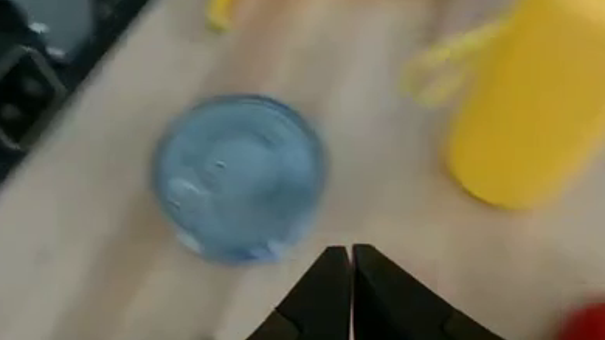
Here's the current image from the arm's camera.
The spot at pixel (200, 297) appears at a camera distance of 247 millimetres.
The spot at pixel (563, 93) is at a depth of 198 millimetres.
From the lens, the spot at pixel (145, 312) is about 242 millimetres away.
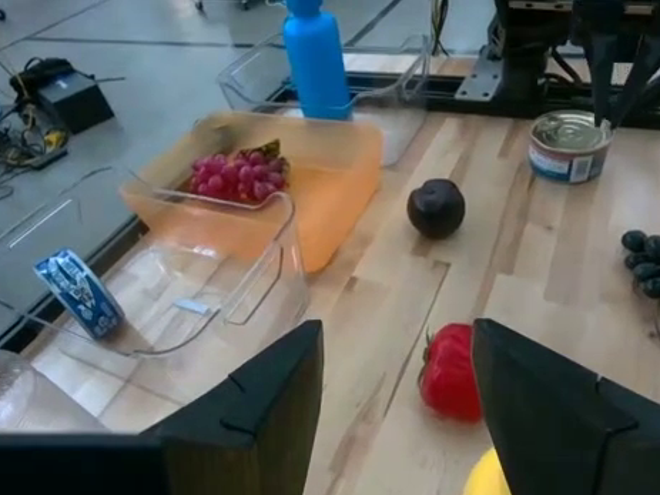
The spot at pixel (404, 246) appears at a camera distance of 473 millimetres.
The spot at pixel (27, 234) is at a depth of 447 millimetres.
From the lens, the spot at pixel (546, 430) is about 71 millimetres away.
